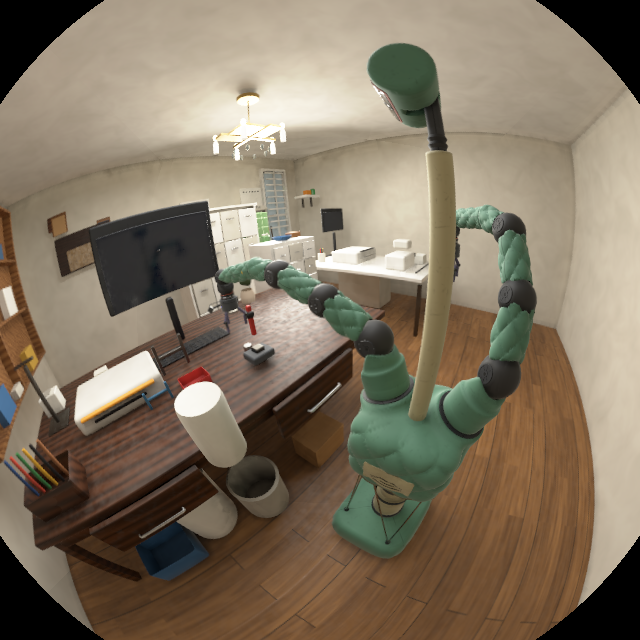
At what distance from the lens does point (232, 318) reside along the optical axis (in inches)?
74.03

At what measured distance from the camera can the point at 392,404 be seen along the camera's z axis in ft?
1.967

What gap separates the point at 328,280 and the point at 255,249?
9.122ft

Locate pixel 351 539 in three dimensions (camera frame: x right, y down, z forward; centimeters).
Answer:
(16.2, 112.7, 80.9)

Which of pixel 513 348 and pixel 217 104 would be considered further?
pixel 217 104

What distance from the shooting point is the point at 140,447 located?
27.03 inches

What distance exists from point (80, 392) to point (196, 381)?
0.792 meters

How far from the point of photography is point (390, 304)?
3868 mm

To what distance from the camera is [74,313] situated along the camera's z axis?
2044 millimetres

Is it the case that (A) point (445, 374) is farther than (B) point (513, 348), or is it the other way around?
(A) point (445, 374)

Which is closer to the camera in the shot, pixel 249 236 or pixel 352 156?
pixel 249 236

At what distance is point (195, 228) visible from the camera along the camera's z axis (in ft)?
4.816

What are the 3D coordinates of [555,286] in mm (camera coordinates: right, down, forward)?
(3700, -526, 2281)

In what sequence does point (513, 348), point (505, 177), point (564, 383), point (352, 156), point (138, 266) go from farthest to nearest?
1. point (352, 156)
2. point (505, 177)
3. point (564, 383)
4. point (138, 266)
5. point (513, 348)

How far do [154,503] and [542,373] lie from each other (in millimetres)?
3394

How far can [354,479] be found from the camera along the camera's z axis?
1.270 m

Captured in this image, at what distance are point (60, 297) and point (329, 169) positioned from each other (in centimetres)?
534.9

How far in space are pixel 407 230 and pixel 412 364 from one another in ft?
8.350

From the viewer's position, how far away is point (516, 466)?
1.008m

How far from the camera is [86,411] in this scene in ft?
2.194

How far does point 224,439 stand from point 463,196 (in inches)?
161.86

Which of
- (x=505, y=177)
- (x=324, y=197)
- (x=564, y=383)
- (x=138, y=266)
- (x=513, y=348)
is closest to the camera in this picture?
(x=513, y=348)

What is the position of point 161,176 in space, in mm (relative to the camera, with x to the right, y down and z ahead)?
(-2547, -2306, 2620)
